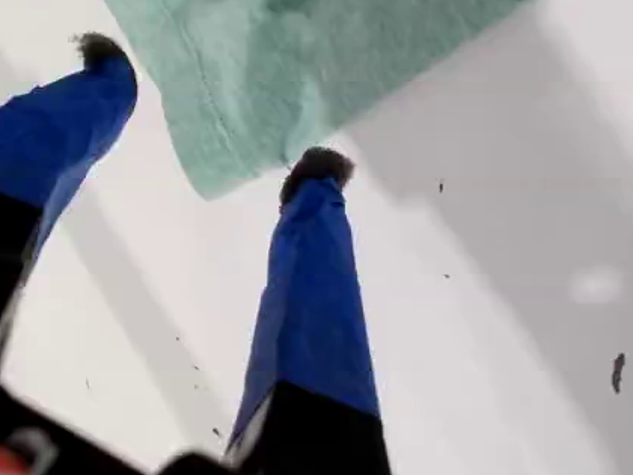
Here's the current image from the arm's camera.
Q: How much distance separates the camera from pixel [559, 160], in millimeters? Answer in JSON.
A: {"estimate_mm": 180}
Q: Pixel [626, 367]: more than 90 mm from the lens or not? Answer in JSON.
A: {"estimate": true}
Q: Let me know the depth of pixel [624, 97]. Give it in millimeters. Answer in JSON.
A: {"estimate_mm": 167}
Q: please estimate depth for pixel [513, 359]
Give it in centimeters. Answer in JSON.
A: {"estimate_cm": 21.0}
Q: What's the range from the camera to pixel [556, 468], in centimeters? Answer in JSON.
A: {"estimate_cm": 21.7}
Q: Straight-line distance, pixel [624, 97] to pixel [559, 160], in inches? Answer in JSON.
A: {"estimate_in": 0.8}
